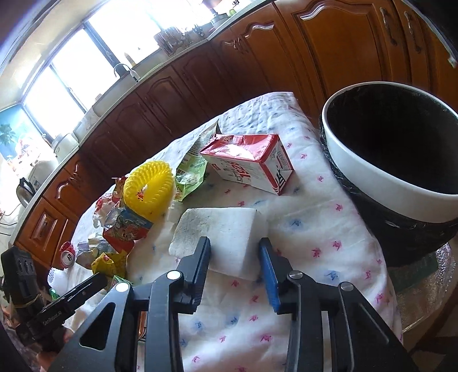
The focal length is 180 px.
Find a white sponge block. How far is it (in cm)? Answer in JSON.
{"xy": [220, 232], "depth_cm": 12.3}
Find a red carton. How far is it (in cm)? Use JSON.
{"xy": [252, 163], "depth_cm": 13.8}
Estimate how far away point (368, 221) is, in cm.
10.8
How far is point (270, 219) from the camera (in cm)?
14.5
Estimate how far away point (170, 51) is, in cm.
118.4
